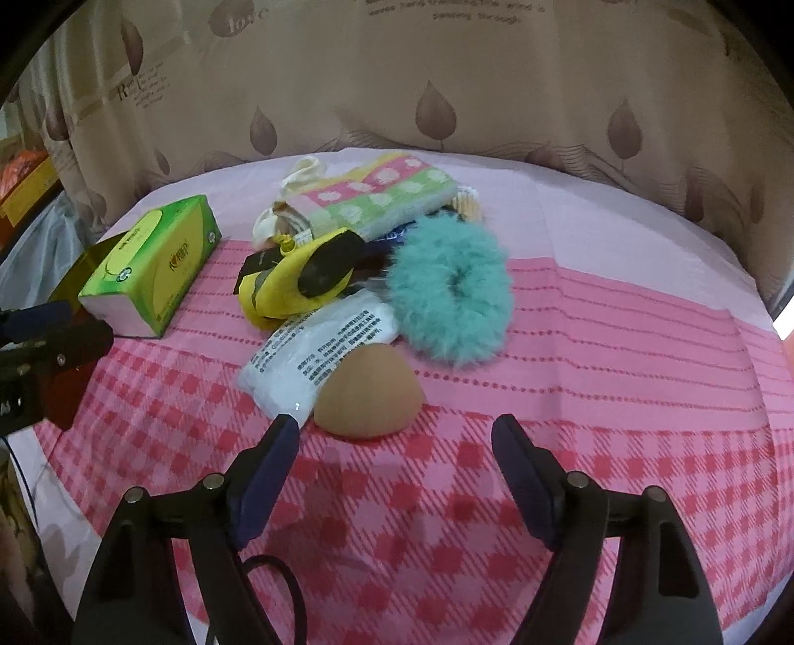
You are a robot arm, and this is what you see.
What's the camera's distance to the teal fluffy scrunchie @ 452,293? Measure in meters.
0.161
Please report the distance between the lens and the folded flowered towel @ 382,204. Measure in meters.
0.178
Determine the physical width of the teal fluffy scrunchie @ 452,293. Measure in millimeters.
74
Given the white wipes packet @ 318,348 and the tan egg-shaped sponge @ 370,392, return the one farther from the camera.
white wipes packet
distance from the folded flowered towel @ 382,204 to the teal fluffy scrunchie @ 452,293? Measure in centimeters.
7.2
